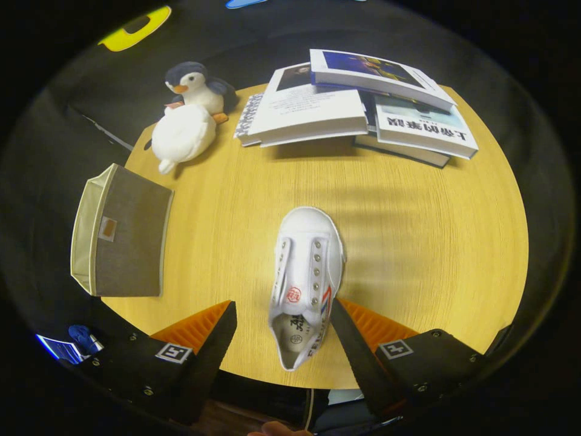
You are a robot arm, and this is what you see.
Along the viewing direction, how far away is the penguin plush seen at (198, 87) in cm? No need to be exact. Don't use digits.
Thirty-one centimetres
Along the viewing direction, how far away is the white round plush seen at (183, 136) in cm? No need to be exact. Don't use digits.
Thirty-three centimetres
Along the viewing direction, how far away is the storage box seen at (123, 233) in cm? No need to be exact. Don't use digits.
Twenty-six centimetres
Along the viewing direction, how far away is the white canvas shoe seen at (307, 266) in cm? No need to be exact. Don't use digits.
Twenty-one centimetres
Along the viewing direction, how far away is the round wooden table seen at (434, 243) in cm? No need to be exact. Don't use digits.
Twenty-two centimetres
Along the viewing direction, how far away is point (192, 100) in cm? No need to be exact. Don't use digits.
Thirty-four centimetres
